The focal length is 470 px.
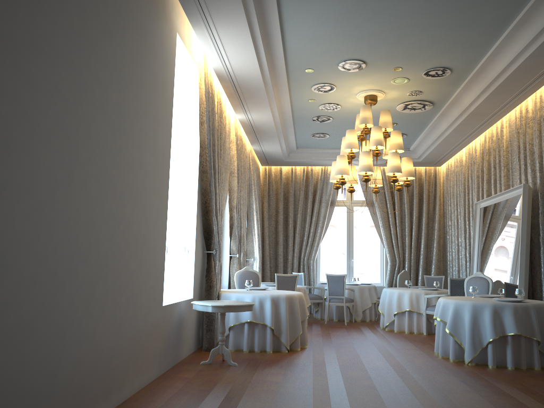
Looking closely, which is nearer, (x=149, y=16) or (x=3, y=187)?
(x=3, y=187)

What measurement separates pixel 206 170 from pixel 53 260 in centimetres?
401

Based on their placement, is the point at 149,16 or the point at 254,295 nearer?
the point at 149,16

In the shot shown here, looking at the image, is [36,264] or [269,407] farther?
[269,407]

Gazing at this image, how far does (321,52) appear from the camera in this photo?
682cm

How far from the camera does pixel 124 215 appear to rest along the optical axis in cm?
423

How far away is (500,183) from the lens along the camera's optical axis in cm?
906

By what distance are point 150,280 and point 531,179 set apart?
6342 millimetres

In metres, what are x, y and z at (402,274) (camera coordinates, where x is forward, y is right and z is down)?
(11.08, 3.08, 1.67)

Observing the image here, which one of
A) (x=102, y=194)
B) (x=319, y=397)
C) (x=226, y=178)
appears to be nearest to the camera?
(x=102, y=194)

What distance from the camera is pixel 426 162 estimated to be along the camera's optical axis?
12507mm

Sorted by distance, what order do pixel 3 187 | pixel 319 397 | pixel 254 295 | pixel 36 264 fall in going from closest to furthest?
pixel 3 187 → pixel 36 264 → pixel 319 397 → pixel 254 295

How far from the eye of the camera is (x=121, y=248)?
4.17 meters

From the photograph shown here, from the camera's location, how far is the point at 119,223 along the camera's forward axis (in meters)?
4.12

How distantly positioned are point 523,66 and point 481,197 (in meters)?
4.02

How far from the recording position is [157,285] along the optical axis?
16.9 ft

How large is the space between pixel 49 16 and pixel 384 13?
13.3ft

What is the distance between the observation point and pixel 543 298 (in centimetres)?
725

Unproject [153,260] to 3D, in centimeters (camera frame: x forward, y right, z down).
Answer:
(500, -126, 60)

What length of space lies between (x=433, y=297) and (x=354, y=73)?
467 cm

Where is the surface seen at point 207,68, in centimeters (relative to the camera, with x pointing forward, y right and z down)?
(700, -95, -202)

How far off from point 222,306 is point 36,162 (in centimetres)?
333

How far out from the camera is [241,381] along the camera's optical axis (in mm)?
5079
